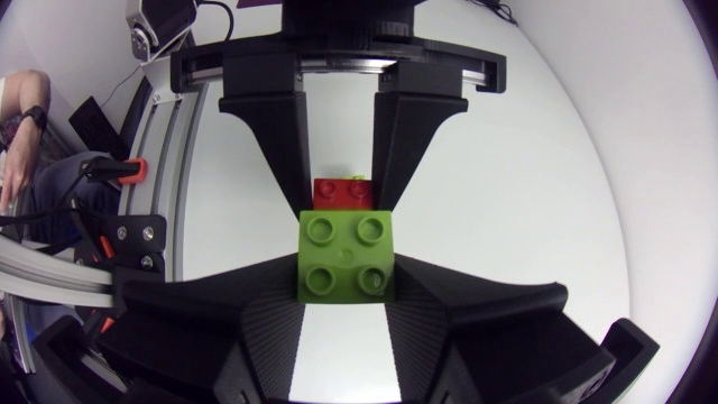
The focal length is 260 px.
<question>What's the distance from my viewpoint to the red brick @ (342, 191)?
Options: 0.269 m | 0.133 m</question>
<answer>0.133 m</answer>
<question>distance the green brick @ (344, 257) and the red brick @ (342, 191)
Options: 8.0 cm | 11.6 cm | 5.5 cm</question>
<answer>5.5 cm</answer>
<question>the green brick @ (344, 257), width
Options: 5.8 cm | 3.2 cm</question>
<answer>3.2 cm</answer>
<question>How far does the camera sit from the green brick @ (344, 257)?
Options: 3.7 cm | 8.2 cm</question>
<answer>8.2 cm</answer>
